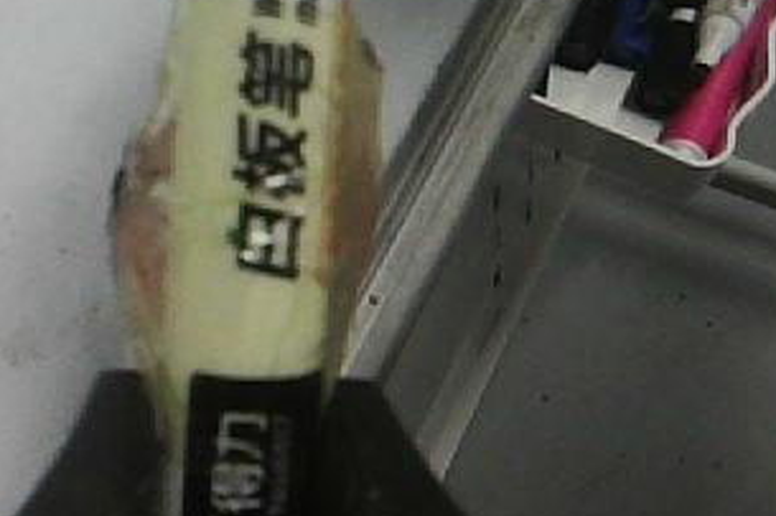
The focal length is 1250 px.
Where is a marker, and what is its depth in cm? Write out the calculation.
Location: (248, 176)
Endpoints: (138, 144), (372, 178)
Span in pixels = sqrt((372 - 138)**2 + (178 - 144)**2) = 236 px
True span ~ 2.3 cm
Depth = focal length * true span / span in pixels = 1250 * 2.3 / 236 = 12.2 cm
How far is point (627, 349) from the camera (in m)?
1.181
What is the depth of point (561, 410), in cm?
115.6
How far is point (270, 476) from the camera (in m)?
0.110
